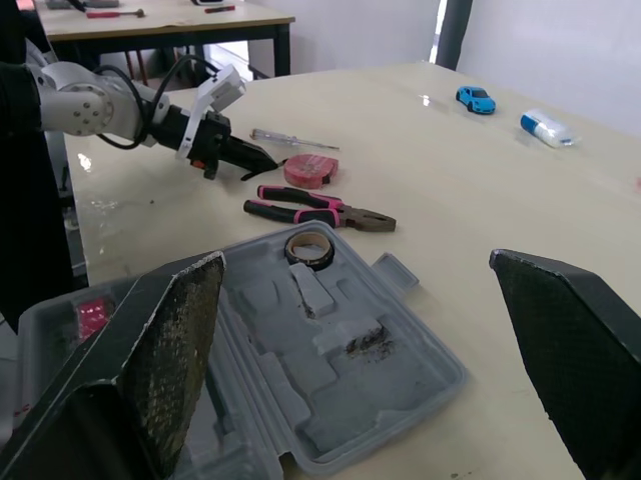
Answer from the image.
the spot at (392,251) distance to camera: 0.367 m.
measured depth of the spot at (80,147): 0.527 m.
farther of the spot at (252,330) and the spot at (159,317): The spot at (252,330).
the spot at (192,265) z-depth: 0.082 m.
